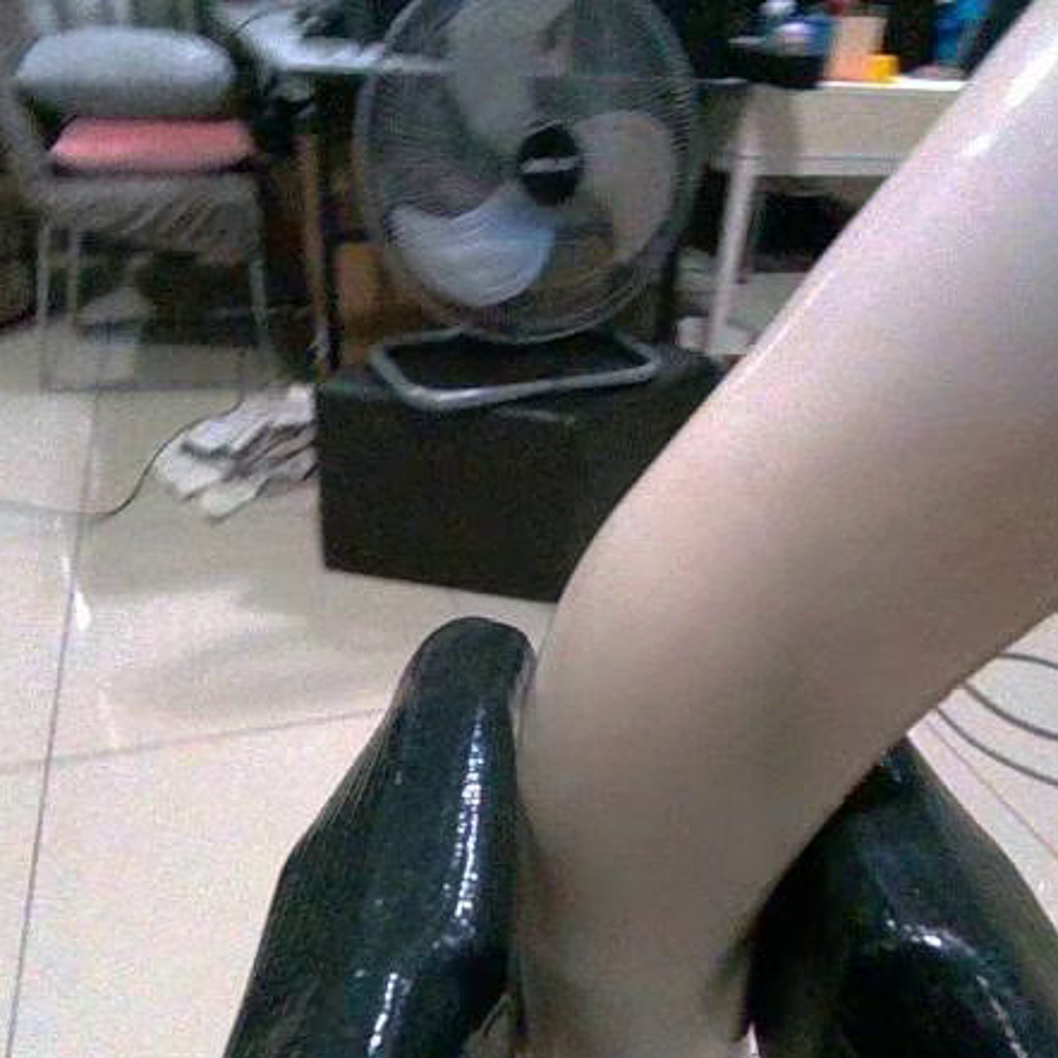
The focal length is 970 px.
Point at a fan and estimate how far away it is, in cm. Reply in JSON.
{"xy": [523, 125], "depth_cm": 112.8}
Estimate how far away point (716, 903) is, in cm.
6.5
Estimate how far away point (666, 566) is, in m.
0.06
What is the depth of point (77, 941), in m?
0.90
